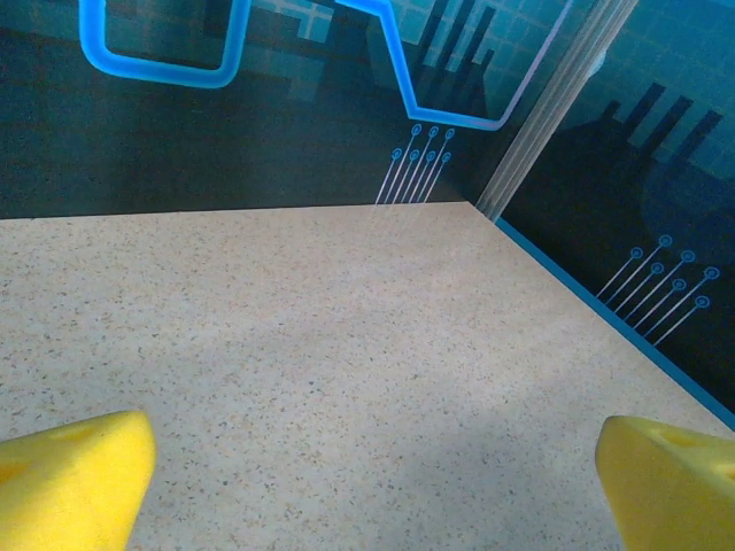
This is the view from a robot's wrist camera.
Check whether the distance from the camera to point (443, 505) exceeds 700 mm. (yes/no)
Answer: no
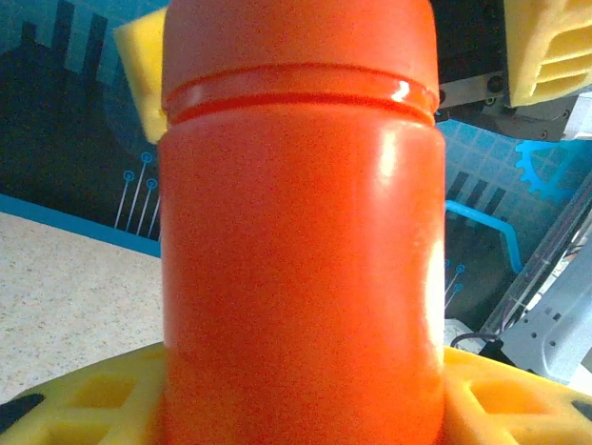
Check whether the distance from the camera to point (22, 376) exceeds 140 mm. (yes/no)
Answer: yes
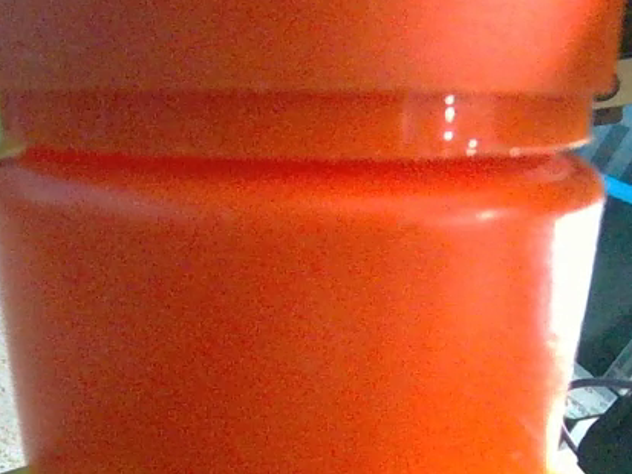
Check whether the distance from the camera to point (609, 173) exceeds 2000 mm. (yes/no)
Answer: no
